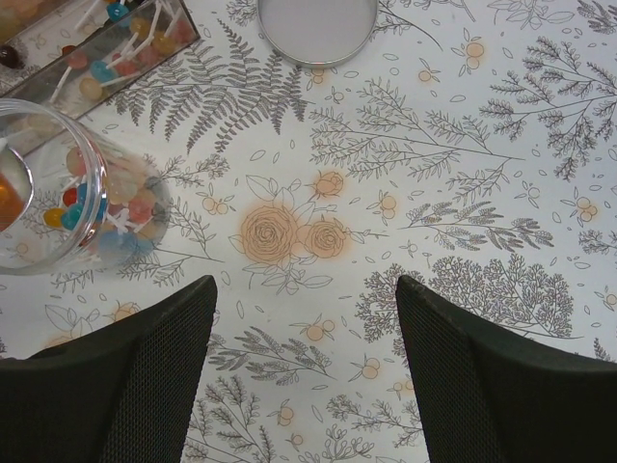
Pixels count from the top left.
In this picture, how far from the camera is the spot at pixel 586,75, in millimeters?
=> 276 millimeters
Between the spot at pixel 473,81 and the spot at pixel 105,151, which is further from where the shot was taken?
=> the spot at pixel 473,81
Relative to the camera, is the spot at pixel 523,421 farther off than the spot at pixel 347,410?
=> no
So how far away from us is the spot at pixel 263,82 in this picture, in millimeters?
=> 276 millimeters
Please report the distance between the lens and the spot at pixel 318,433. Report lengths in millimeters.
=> 267 millimeters
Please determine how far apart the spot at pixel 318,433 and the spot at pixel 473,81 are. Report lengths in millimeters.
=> 278 millimeters
